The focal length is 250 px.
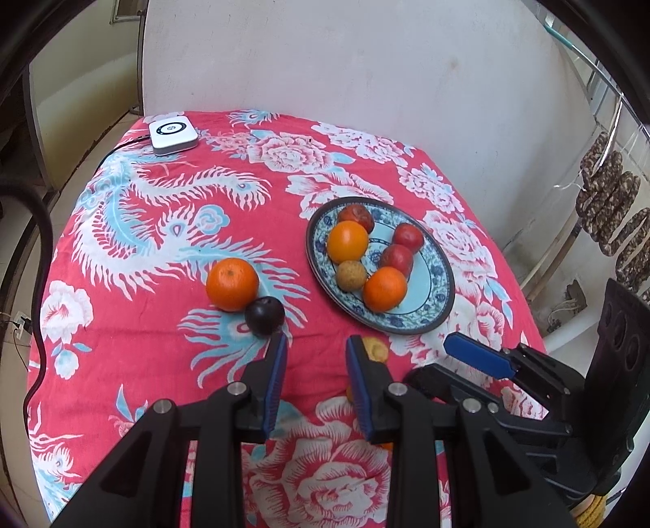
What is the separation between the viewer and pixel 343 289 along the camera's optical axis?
7.18 inches

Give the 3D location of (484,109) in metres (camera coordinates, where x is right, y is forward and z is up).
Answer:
(0.382, 0.361, 0.379)

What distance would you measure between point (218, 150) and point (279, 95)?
0.544ft

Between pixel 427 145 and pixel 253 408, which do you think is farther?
pixel 427 145

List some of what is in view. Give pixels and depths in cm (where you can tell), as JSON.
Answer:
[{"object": "cable", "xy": [127, 143]}, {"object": "orange", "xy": [232, 284], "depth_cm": 14.3}, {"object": "dark plum", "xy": [264, 315], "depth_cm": 14.4}]

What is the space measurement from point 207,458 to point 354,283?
5.75 inches

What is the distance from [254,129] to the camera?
310 millimetres

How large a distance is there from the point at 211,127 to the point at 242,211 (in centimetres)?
19.5

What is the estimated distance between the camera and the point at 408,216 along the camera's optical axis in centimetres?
25.2

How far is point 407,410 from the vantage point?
0.066m

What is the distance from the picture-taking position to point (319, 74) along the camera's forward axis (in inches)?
11.90

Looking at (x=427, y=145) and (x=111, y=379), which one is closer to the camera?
(x=111, y=379)

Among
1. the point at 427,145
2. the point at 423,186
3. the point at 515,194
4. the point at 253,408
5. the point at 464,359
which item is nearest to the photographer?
the point at 253,408

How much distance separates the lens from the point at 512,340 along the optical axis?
221 millimetres

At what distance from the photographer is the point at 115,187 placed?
0.614 ft

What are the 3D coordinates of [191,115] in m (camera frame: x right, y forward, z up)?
(-0.193, 0.296, 0.256)

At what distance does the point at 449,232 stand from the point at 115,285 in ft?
1.211

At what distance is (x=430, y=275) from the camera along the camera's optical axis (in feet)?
0.744
